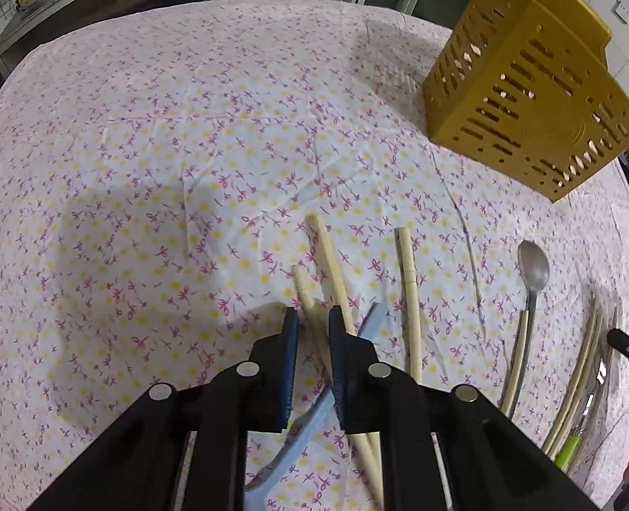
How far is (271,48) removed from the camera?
0.183 metres

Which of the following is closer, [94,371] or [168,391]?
[168,391]

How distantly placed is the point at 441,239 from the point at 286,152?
10.5cm

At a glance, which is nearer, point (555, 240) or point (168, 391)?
point (168, 391)

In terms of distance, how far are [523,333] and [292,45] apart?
0.278m

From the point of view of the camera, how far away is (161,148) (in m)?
0.144

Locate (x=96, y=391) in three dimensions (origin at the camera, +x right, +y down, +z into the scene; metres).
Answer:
(-0.112, 0.072, 0.102)

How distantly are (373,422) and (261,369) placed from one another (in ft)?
0.114

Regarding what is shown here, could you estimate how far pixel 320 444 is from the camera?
11.6 cm

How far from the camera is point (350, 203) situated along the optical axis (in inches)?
6.02

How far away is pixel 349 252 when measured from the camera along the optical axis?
14.5cm

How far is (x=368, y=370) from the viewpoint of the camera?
7.5 centimetres

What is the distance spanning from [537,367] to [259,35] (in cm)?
34.4

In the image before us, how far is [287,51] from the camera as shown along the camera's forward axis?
0.184m

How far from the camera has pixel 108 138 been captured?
0.140 m

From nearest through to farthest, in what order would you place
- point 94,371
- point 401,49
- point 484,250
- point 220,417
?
point 220,417
point 94,371
point 484,250
point 401,49

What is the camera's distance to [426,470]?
4.0 centimetres

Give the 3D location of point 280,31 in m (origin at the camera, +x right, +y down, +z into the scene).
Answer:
(-0.030, -0.198, 0.194)

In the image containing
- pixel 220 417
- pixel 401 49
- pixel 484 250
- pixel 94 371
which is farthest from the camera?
pixel 401 49

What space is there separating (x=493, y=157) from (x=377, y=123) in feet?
0.314

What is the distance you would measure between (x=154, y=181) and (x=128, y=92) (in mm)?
95

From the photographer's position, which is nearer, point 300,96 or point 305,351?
point 305,351

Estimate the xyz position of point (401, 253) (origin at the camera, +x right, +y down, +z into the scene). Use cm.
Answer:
(4.7, -0.1, 15.0)
